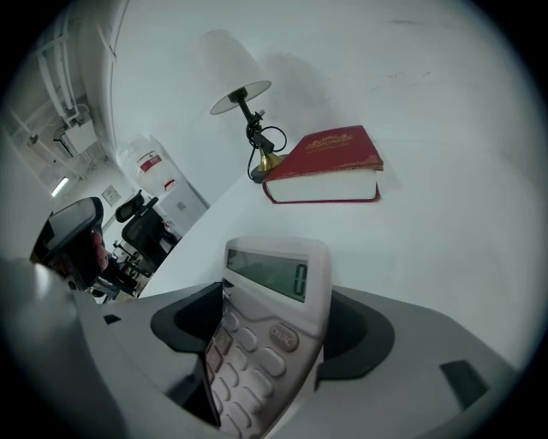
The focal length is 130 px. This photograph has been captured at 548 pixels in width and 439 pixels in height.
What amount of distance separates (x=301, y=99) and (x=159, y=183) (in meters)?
1.024

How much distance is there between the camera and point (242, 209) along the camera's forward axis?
0.282 meters

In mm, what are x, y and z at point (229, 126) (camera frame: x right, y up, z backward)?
(-168, 357, -426)

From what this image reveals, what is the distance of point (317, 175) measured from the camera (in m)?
0.163

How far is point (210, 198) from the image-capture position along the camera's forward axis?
2.956ft

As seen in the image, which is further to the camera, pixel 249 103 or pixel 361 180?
pixel 249 103

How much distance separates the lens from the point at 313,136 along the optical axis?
314 millimetres

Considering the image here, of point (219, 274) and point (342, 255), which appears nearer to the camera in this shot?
point (342, 255)

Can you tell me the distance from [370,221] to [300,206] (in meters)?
0.105

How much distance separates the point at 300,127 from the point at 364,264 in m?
0.395

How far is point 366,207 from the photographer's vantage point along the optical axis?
151 millimetres

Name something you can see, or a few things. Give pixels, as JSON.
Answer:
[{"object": "calculator", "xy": [268, 276]}]

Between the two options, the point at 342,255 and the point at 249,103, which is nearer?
the point at 342,255

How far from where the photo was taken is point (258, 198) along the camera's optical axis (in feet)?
0.942

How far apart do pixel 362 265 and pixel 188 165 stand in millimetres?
966

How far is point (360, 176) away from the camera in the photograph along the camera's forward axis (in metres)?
0.134

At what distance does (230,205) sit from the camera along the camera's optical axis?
1.061 feet

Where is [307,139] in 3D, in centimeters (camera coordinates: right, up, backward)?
(9.5, 21.8, -31.7)
